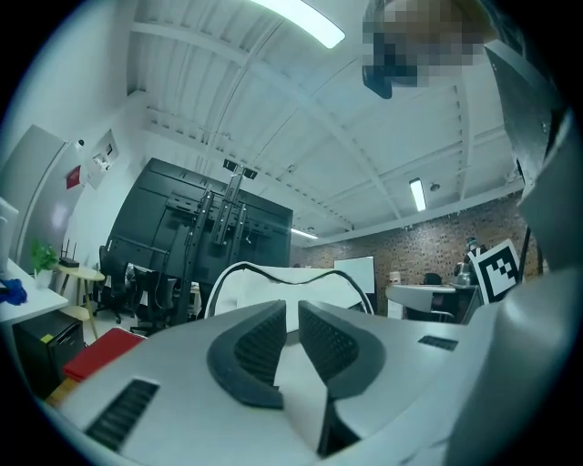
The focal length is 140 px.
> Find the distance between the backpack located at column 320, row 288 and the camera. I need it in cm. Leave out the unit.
28.6
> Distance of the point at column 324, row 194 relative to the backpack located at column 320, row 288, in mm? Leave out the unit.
3024
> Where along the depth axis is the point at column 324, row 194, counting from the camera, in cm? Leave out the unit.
305.3
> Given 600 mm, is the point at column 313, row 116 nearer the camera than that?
No
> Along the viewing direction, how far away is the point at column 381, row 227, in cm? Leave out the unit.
367.3
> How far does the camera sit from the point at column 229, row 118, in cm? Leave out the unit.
151.4
